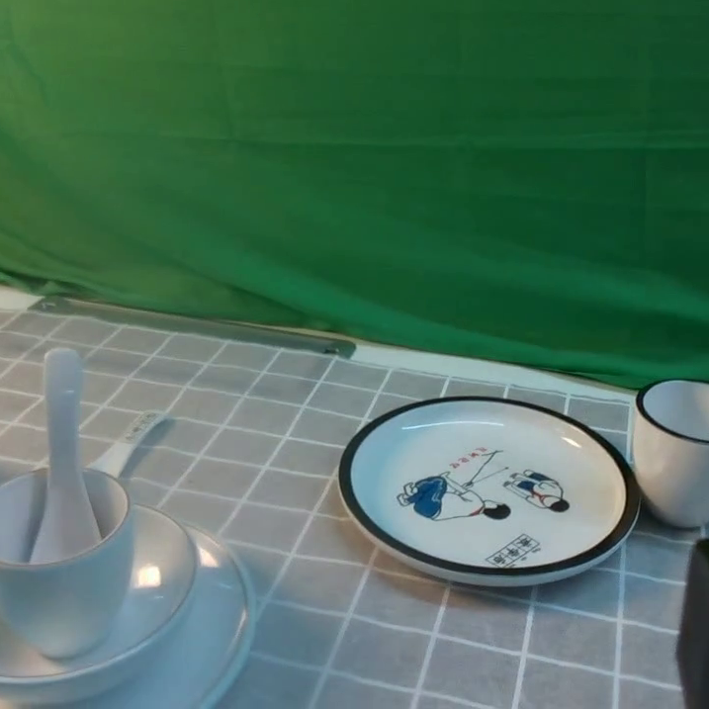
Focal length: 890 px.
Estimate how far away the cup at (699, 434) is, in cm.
56.5
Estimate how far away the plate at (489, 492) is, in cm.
55.2
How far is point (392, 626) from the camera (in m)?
0.49
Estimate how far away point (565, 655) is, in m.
0.48
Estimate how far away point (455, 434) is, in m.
0.64
